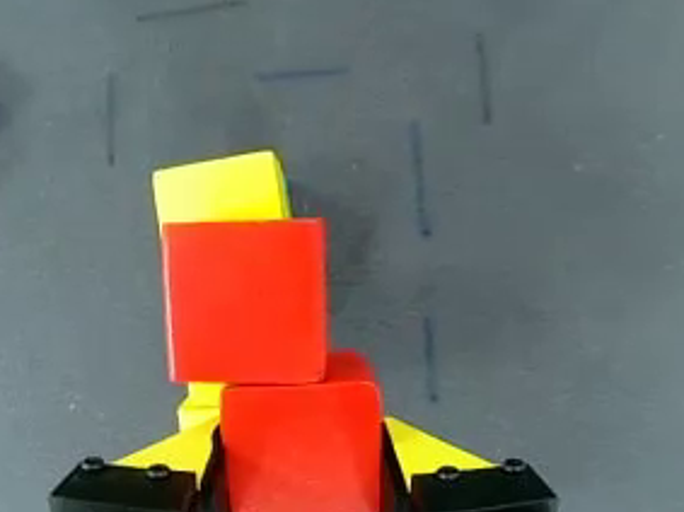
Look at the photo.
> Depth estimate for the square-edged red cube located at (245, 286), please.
9.0 centimeters.
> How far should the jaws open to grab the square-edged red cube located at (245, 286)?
2.9 centimeters.
